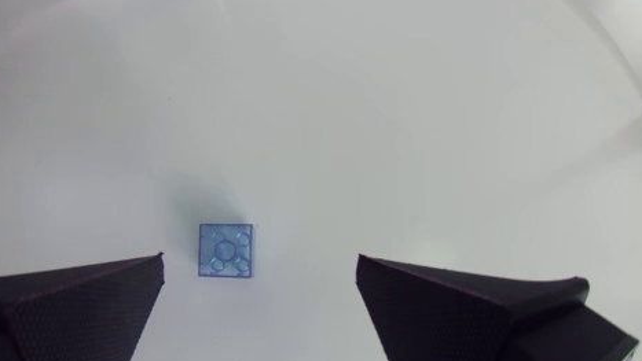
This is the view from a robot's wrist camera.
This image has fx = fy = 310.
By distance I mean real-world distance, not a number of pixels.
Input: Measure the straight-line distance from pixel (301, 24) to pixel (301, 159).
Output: Best guess: 12.5 cm.
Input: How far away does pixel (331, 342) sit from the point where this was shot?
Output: Around 18.2 cm.
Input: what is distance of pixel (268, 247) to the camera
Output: The camera is 19.4 cm from pixel (268, 247).
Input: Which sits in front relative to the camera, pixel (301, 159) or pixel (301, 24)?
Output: Looks like pixel (301, 159).
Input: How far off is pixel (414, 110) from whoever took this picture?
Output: About 23.2 cm from the camera.
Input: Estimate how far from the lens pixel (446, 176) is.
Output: 22.0 cm or so.
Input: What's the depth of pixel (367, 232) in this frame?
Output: Approximately 20.4 cm.
